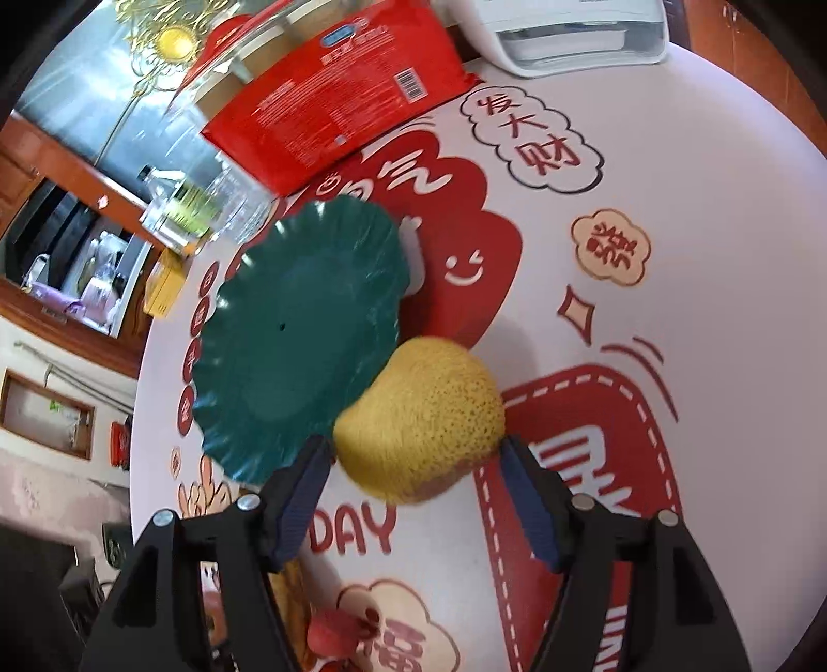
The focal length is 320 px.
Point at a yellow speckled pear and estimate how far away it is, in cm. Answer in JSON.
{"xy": [432, 416], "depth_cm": 10.9}
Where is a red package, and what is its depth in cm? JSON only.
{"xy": [328, 101], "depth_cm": 24.0}
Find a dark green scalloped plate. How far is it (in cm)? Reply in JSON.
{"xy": [303, 330], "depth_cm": 22.6}
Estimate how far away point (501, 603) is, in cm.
11.5
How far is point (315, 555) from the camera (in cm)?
16.8
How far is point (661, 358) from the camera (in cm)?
12.0
